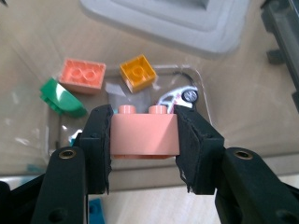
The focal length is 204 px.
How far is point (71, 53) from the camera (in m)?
0.27
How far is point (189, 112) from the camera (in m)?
0.10
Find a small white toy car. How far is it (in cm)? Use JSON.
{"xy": [180, 95], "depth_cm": 21.0}
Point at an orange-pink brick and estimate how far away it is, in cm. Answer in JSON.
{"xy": [82, 74], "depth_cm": 23.1}
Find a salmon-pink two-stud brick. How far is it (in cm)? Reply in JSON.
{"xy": [142, 134], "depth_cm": 10.1}
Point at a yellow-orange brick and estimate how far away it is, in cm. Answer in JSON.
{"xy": [138, 73], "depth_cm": 24.3}
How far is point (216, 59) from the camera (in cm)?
27.4
